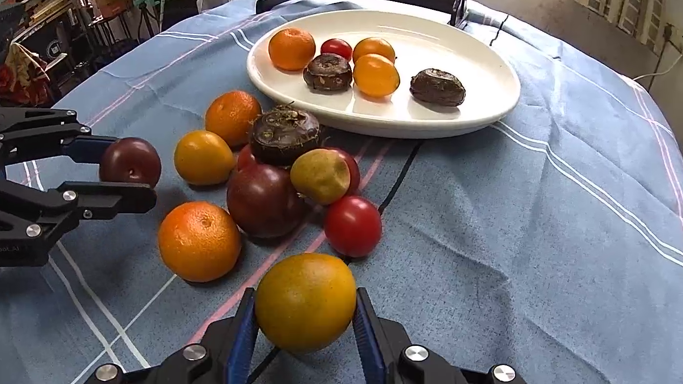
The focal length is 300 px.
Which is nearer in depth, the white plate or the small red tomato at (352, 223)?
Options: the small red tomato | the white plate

the small red tomato

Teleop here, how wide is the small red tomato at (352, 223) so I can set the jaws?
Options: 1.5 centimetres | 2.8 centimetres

2.8 centimetres

